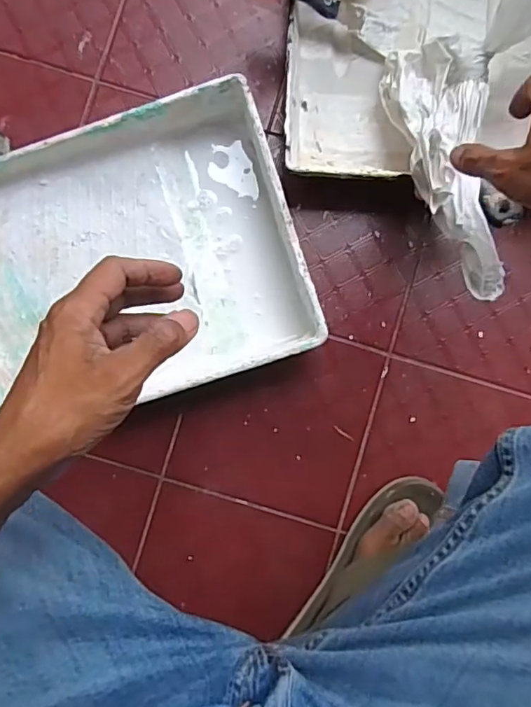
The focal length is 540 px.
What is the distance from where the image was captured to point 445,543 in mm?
349

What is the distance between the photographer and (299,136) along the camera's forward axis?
59.1 cm

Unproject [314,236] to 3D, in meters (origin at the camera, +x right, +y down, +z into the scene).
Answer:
(0.054, -0.132, 0.598)

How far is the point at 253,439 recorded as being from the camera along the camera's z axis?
0.602 meters

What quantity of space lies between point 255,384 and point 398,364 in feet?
0.530

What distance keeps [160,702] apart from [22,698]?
0.083 m

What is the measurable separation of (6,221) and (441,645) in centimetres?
55.0

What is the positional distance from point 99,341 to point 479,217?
0.349 m

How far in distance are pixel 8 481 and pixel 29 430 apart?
24 mm

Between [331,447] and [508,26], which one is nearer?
[508,26]

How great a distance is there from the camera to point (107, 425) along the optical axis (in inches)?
10.01

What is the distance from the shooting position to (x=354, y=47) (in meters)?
0.567

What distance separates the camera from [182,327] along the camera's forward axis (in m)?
0.280

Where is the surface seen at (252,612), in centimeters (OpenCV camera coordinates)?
(-1.4, 27.8, 59.8)

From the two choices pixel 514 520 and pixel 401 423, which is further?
pixel 401 423

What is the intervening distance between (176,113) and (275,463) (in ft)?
1.257

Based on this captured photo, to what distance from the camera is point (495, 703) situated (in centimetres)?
30.8

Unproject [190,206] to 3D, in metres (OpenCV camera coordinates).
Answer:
(-0.082, -0.161, 0.575)

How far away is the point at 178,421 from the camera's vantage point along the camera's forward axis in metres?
0.597

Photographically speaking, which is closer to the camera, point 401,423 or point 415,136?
point 415,136

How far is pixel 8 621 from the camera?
332 millimetres

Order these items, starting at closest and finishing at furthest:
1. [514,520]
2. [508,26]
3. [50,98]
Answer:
[514,520]
[508,26]
[50,98]

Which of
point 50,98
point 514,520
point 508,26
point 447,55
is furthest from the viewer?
point 50,98
